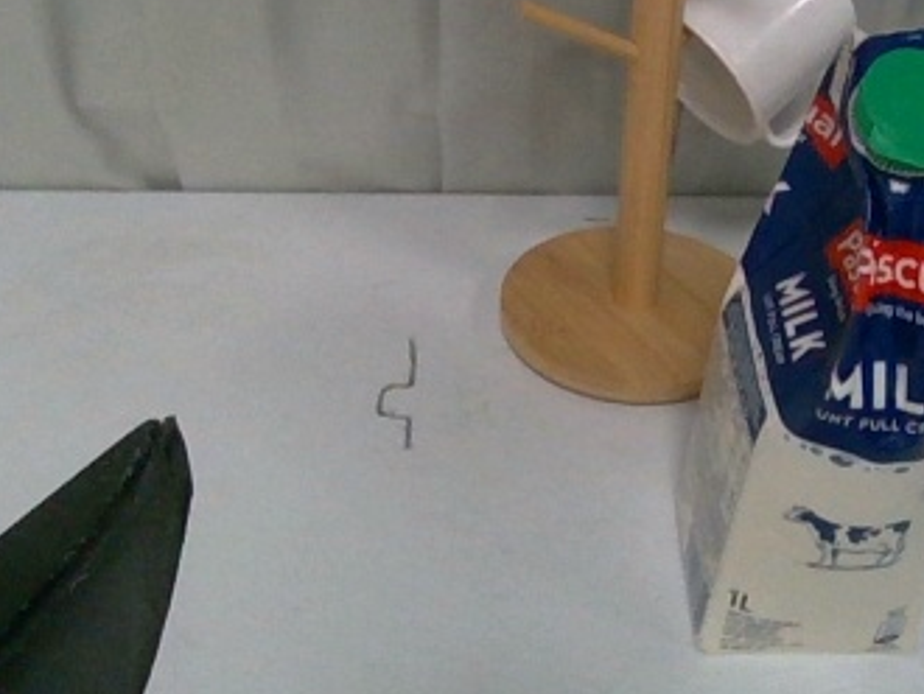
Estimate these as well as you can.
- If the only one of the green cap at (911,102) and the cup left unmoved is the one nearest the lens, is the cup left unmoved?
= no
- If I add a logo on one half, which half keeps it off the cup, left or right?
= left
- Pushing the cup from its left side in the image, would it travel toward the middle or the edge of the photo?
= the edge
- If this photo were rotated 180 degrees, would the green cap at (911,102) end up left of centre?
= yes
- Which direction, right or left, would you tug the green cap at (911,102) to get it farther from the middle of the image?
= right
